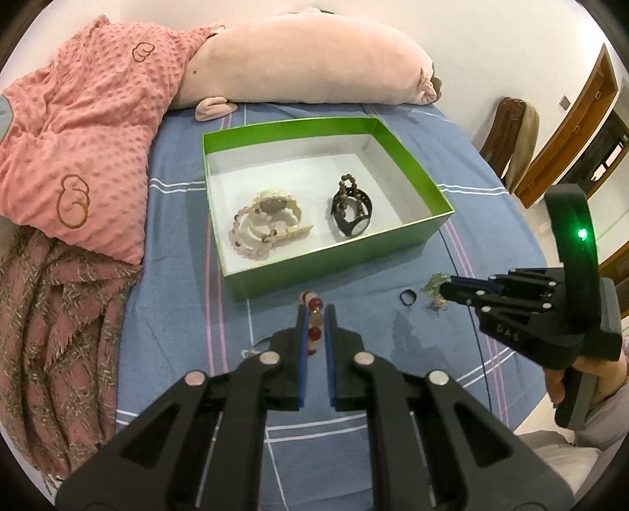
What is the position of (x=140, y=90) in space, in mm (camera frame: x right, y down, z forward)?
(-285, -263, 250)

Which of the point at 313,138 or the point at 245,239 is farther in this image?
the point at 313,138

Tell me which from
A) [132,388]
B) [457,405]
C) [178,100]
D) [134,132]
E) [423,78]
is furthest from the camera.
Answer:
[423,78]

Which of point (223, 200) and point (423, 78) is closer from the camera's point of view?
point (223, 200)

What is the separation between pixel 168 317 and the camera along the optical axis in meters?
0.22

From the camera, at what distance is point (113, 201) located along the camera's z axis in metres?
0.20

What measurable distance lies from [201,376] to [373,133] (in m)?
0.41

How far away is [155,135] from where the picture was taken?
1.088ft

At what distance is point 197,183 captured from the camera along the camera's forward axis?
1.031ft

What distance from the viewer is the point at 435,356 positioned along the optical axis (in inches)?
9.73

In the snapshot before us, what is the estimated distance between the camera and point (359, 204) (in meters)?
0.32

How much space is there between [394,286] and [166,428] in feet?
0.91

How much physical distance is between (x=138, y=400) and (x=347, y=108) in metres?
0.64

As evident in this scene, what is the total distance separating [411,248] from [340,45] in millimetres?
427

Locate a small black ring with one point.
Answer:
(408, 296)

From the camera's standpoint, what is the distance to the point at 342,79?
403 mm

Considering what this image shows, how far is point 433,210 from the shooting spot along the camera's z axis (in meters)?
0.30

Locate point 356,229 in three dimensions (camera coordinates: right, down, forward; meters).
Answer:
(0.052, -0.027, 0.293)
